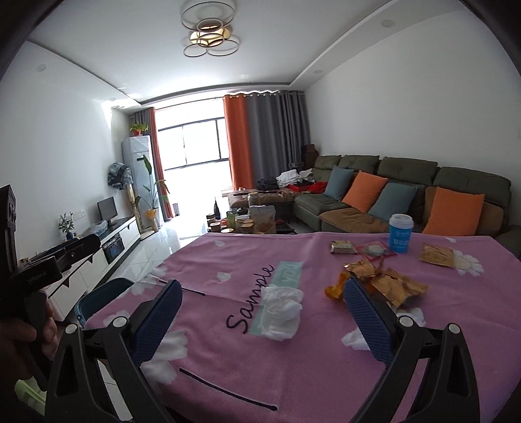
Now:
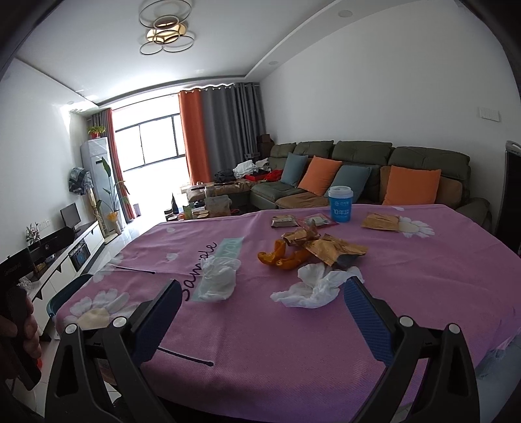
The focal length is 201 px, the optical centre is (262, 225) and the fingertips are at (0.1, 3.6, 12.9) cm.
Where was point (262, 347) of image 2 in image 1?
[328, 392]
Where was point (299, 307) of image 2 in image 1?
[366, 350]
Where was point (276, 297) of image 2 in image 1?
[347, 341]
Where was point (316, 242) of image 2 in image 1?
[384, 280]
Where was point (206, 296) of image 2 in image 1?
[271, 334]
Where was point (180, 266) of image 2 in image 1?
[235, 290]
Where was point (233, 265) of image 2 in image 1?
[296, 297]
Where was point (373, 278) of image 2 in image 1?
[433, 320]
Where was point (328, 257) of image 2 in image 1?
[395, 298]
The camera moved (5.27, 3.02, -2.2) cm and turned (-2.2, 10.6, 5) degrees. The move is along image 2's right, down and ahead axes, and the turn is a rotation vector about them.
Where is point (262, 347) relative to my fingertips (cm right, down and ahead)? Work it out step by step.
In image 1: (328, 392)
Lens distortion: too large to triangulate
Depth by eye ≈ 17.8 cm
Right of the camera ≈ 0.0 cm
Down from the camera ≈ 12.5 cm
Offset = (right, down, depth) - fingertips = (0.0, 12.5, 17.8) - (0.1, 3.6, 12.9) = (-0.1, 8.9, 4.9) cm
Between the fingers? no
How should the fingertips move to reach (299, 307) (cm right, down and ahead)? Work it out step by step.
In image 1: (366, 350)
Lens distortion: too large to triangulate
Depth by eye ≈ 21.2 cm
Right of the camera ≈ 4.2 cm
Down from the camera ≈ 9.3 cm
Offset = (right, down, depth) - fingertips = (4.2, 9.3, 21.2) - (0.1, 3.6, 12.9) = (4.1, 5.7, 8.3) cm
Between the fingers? no
